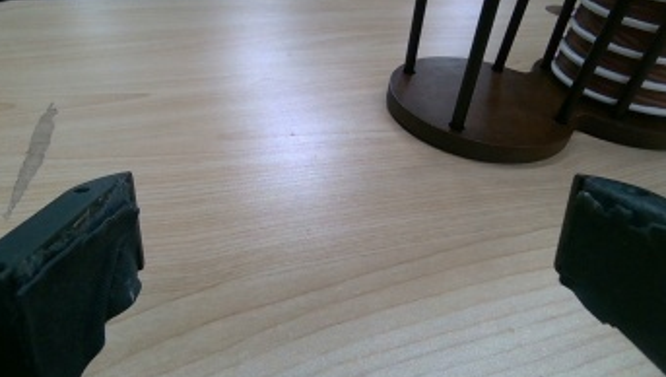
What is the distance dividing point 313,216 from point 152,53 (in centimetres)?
19.4

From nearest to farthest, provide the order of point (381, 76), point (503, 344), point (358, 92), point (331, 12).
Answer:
1. point (503, 344)
2. point (358, 92)
3. point (381, 76)
4. point (331, 12)

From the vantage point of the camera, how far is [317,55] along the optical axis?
31.0cm

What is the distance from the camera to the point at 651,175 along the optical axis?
0.231m

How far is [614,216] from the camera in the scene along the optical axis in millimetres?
80

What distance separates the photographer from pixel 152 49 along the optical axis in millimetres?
294

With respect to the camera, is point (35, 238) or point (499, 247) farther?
point (499, 247)

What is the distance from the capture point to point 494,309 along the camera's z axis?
0.154 metres

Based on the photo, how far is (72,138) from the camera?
0.204 meters

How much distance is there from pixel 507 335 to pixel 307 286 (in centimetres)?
7.0

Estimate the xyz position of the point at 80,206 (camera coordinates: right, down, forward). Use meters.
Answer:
(-0.044, 0.003, 0.070)

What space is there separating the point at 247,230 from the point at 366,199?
0.056 m

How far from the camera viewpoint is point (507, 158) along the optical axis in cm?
22.3

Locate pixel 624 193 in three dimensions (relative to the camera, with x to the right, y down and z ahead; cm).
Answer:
(5.3, 0.1, 8.1)

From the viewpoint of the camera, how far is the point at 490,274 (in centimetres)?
16.7

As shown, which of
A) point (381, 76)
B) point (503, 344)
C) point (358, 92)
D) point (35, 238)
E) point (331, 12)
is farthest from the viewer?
point (331, 12)

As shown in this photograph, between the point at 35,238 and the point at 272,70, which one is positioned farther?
the point at 272,70

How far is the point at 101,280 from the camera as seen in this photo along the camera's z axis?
73 millimetres

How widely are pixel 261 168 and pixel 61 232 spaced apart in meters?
0.140

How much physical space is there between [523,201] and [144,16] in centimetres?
32.1

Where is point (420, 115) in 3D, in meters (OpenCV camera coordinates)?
(0.047, -0.040, 0.233)

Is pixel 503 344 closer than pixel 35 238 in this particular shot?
No

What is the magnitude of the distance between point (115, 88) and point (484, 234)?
8.70 inches
